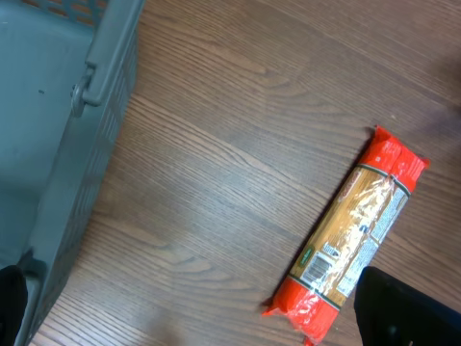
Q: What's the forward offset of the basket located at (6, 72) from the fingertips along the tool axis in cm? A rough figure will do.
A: 36 centimetres
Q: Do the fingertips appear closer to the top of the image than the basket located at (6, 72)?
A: no
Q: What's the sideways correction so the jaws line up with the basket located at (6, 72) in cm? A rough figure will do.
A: left by 24 centimetres
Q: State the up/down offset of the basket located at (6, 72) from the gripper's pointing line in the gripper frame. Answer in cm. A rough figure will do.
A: up by 1 centimetre
